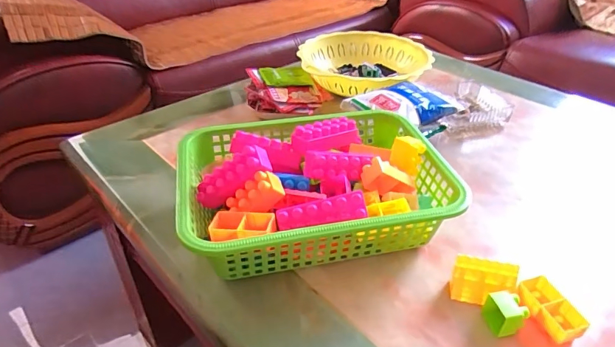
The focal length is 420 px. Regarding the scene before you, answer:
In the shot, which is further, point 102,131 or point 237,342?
point 102,131

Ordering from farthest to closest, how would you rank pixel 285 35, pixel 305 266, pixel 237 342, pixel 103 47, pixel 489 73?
pixel 285 35 → pixel 103 47 → pixel 489 73 → pixel 305 266 → pixel 237 342

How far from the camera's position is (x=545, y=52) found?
1239mm

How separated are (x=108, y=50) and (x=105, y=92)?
0.332 feet

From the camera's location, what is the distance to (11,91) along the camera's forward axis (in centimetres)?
93.5

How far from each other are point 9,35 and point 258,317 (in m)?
0.867

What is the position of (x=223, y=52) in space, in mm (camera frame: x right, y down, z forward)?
(-240, -343, 1197)

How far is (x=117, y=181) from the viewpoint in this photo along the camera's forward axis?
0.586 meters

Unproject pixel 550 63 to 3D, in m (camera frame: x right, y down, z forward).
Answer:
(0.709, -0.322, 1.228)

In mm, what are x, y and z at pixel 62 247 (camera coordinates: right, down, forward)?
(-669, 202, 1150)

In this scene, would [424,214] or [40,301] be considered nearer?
[424,214]

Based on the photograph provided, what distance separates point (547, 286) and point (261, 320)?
0.947 feet

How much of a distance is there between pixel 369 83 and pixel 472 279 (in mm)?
385

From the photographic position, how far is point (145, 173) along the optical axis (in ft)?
1.960

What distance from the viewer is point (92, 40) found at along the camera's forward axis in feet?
3.212

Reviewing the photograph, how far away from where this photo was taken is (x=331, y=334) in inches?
15.41

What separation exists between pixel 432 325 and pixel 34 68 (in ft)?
3.197

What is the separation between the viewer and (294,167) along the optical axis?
514mm

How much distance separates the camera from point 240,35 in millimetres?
1285

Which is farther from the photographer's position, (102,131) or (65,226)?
(65,226)

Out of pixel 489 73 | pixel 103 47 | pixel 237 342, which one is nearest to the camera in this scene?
pixel 237 342

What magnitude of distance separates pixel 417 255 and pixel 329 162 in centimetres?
14.3

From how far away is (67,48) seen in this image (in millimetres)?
957
